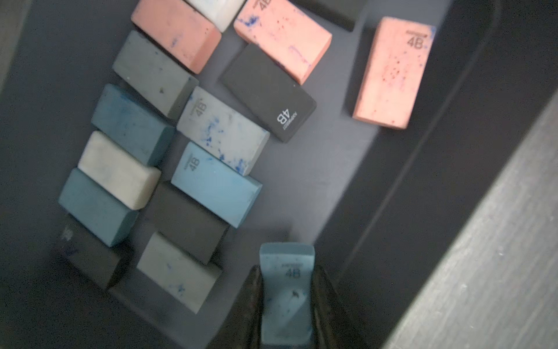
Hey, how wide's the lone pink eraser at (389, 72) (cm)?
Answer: Somewhere near 2.7 centimetres.
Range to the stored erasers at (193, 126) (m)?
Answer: Around 0.103 metres.
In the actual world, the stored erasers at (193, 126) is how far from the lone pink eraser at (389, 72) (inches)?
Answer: roughly 4.0 inches
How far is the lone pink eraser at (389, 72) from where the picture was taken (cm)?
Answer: The depth is 9.3 centimetres.
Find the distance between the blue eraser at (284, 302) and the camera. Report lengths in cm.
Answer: About 8.5 centimetres from the camera.
